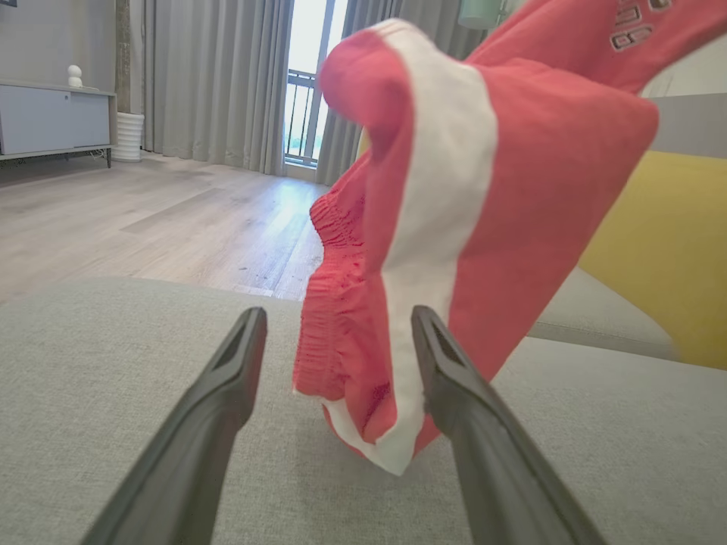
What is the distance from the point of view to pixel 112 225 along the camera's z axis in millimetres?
1499

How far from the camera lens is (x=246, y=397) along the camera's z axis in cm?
7.7

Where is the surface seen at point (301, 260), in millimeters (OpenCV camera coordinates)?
(-272, -50, 1602)

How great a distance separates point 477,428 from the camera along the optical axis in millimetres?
70

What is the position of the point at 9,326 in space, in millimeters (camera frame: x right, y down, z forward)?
(-307, 46, 290)

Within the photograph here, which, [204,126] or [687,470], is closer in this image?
[687,470]

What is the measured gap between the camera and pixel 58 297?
0.352 metres

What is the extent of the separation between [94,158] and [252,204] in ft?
4.674

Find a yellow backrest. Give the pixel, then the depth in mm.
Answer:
[723, 256], 701 mm

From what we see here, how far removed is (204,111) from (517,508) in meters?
3.901

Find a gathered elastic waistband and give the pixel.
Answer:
[328, 317]

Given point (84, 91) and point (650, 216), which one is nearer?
point (650, 216)

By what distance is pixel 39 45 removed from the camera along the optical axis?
2.054 meters

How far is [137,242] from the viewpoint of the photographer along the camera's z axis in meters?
1.390

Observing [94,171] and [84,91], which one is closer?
[84,91]

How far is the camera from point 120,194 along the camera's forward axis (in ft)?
6.330

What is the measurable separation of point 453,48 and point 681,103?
2446 mm

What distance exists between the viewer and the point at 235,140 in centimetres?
345.9

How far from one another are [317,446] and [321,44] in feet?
12.496
